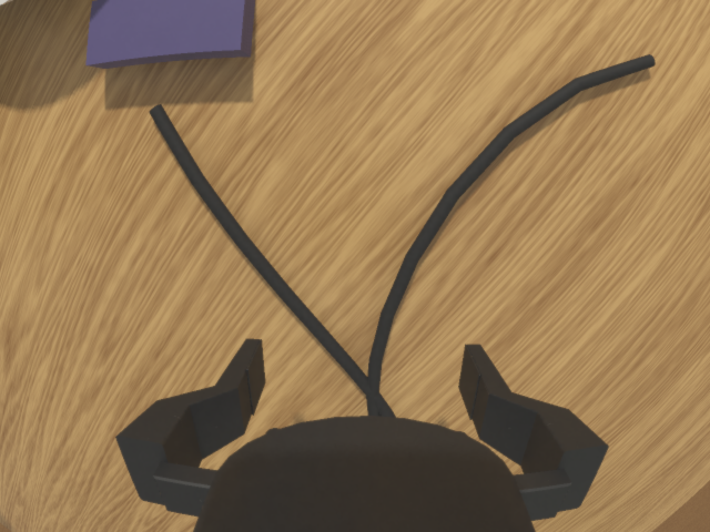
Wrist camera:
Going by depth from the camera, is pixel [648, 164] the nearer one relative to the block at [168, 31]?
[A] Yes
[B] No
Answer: [B]
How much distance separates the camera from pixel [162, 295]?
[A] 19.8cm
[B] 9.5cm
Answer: [A]
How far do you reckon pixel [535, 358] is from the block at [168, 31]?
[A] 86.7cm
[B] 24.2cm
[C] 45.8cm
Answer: [B]
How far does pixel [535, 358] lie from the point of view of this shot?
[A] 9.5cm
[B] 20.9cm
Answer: [B]
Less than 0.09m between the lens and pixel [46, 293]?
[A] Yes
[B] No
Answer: [B]
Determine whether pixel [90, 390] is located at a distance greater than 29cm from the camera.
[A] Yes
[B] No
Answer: [B]
